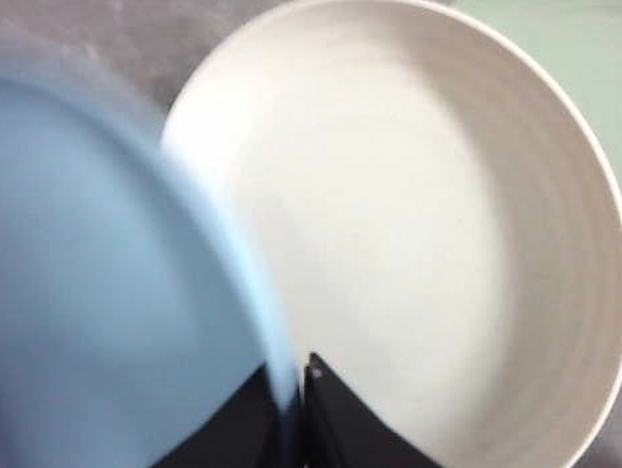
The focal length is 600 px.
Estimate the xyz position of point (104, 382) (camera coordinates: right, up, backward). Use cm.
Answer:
(-5.7, -4.1, -16.6)

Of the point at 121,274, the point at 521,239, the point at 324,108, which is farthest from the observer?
the point at 324,108

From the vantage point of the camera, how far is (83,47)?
366 millimetres

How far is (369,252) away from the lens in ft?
0.81

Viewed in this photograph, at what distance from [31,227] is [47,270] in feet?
0.04

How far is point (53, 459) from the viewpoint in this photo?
0.18 metres

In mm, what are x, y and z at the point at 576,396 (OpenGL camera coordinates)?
(85, -52, -196)

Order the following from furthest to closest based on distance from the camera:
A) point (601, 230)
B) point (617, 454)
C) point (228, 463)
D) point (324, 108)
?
point (617, 454)
point (324, 108)
point (601, 230)
point (228, 463)

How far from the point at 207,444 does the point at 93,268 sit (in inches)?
3.50

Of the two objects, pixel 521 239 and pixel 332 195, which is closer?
pixel 521 239

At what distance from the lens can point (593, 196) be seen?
0.609ft

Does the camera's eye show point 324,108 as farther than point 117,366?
Yes

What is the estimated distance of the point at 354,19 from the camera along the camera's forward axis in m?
0.22

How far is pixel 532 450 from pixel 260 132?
0.525ft

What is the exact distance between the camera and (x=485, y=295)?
0.22 metres

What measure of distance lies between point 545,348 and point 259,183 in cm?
13.3

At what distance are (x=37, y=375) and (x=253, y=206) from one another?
12.0 centimetres

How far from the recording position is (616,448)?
359 mm

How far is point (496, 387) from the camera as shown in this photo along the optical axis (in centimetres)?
22.0

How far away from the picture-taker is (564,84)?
33.6 centimetres

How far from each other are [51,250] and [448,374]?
0.15 metres

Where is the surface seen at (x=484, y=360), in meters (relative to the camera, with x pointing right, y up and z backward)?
(0.064, -0.047, -0.224)

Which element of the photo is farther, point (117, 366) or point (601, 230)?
point (601, 230)
